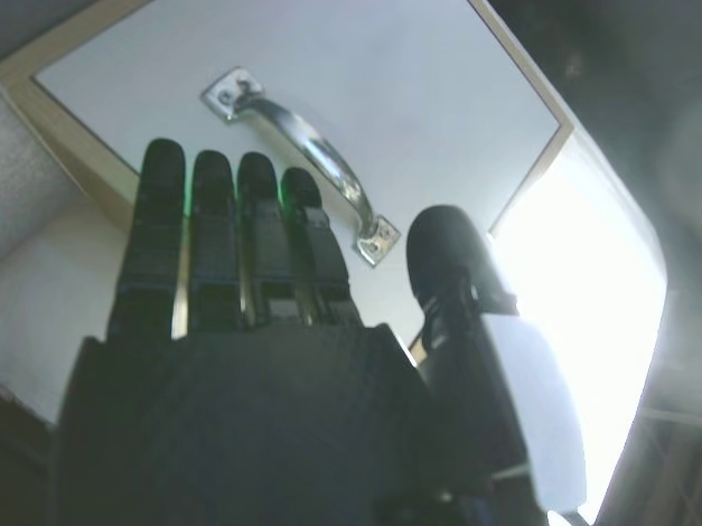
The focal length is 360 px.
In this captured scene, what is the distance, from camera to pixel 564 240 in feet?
1.838

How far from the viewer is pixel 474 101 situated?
0.271 meters

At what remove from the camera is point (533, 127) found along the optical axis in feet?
0.959

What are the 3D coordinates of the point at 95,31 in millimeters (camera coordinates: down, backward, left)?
(-119, -180, 131)

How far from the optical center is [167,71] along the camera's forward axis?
191 millimetres

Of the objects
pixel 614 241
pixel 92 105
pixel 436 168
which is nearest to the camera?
pixel 92 105

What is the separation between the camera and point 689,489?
175.4 cm

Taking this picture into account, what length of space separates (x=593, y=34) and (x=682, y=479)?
2432 millimetres

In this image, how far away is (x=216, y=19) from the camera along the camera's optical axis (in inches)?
8.08

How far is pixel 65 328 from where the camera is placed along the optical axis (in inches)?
11.82

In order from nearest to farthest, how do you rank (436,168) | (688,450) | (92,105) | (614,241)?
(92,105), (436,168), (614,241), (688,450)

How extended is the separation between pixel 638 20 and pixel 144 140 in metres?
0.834

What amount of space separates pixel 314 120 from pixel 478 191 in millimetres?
127

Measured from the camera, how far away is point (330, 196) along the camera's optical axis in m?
0.205

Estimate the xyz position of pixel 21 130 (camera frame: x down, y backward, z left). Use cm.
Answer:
(-7.8, -20.2, 19.3)

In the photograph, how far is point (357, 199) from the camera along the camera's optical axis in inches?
7.90

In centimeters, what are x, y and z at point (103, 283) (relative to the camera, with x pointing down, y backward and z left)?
(1.9, -32.2, 22.8)

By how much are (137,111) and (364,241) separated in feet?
0.454

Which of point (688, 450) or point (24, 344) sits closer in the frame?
point (24, 344)

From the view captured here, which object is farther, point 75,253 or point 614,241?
point 614,241

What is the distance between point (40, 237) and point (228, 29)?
0.254 meters

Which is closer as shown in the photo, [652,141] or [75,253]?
[75,253]

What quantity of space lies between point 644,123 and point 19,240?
3.306 ft
